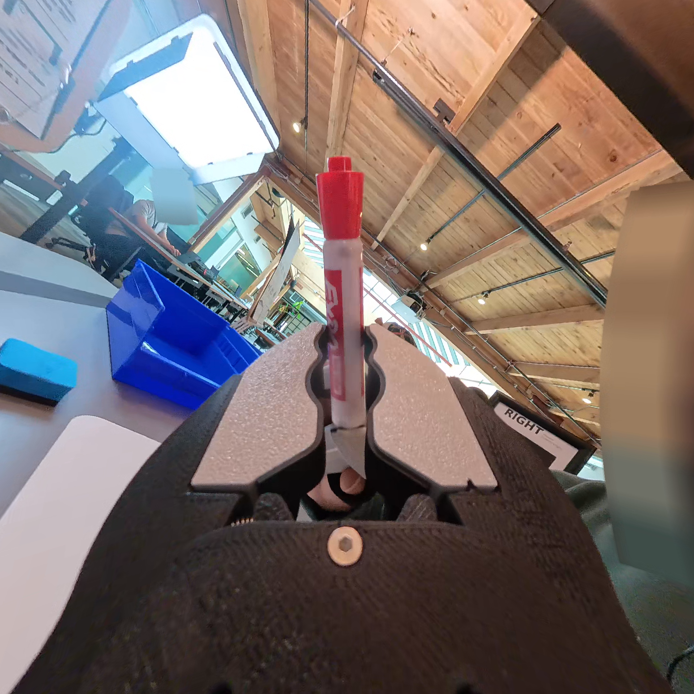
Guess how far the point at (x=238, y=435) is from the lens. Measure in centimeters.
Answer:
approx. 7.4 cm
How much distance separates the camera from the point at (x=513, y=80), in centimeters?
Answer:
approx. 218.8 cm
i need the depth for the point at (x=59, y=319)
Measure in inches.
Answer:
approx. 14.6 in
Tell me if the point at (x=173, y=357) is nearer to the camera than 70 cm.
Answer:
yes
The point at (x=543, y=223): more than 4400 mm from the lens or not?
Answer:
no
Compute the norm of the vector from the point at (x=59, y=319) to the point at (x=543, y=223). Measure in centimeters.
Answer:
approx. 344.7 cm
